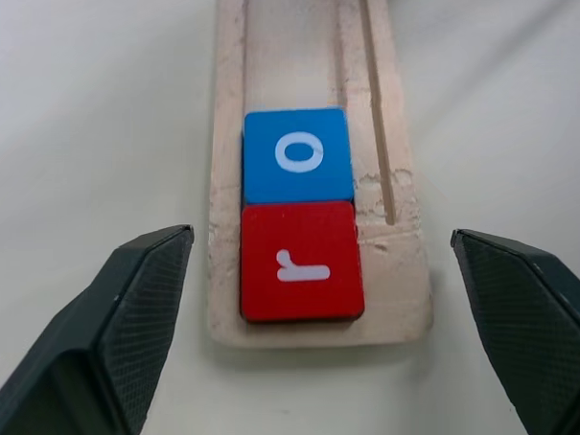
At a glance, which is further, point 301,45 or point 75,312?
point 301,45

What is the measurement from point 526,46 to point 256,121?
0.108 m

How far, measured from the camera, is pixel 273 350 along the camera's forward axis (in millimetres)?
101

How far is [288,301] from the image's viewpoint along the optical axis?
9.0 centimetres

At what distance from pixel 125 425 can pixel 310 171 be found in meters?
0.071

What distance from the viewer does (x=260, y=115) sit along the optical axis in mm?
110

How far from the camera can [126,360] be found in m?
0.064

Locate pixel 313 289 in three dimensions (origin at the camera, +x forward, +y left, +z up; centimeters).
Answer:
(9.1, -0.5, -1.7)

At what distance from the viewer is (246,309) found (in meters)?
0.090

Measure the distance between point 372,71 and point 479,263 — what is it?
74 millimetres

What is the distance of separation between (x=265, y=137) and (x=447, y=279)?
66 millimetres

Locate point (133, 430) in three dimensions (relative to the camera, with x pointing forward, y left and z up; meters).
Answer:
(0.067, 0.028, -0.038)

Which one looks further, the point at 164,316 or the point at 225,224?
the point at 225,224

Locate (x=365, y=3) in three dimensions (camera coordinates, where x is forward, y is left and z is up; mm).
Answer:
(137, -28, 79)

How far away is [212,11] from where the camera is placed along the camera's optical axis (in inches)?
5.87

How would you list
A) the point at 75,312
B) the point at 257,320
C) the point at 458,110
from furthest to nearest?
the point at 458,110 → the point at 257,320 → the point at 75,312

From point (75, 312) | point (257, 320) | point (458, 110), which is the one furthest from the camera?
point (458, 110)

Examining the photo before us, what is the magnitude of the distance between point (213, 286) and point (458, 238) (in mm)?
64

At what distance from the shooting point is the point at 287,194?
10.0cm

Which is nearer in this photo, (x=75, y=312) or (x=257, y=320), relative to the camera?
(x=75, y=312)

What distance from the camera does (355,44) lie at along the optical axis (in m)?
0.131

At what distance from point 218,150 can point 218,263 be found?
36mm

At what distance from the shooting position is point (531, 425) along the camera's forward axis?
69 millimetres
